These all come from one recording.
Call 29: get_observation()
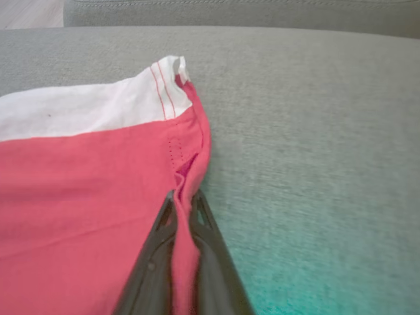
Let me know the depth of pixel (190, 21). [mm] It's about 351 mm away.
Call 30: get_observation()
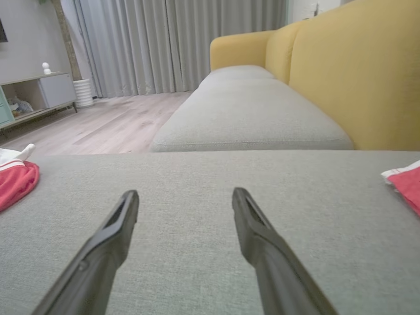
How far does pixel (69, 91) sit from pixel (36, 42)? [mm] Looks like 684 mm.
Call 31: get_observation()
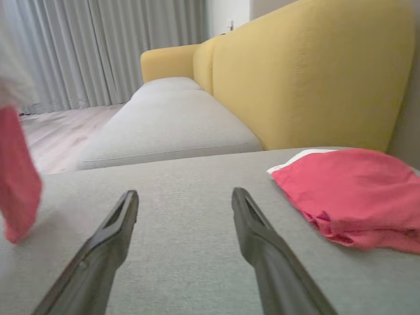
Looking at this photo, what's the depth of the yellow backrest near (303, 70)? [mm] About 578 mm from the camera.
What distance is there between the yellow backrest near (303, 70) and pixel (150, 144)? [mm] The distance is about 424 mm.
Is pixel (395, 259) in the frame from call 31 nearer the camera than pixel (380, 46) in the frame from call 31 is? Yep.
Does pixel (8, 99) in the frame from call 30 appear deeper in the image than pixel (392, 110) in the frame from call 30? Yep.
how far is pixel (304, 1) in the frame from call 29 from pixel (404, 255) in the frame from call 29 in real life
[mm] 338 mm
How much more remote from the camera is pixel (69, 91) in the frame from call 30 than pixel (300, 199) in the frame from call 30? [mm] It's 2455 mm farther away.
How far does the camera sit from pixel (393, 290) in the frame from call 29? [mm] About 81 mm.
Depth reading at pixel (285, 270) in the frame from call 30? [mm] Its depth is about 70 mm.
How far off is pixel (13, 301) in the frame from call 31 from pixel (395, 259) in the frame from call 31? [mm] My estimate is 363 mm.
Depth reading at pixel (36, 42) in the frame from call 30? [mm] 2644 mm or so.
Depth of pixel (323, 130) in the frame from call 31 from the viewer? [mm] Approximately 623 mm.
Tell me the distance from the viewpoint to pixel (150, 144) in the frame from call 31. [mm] It's about 662 mm away.
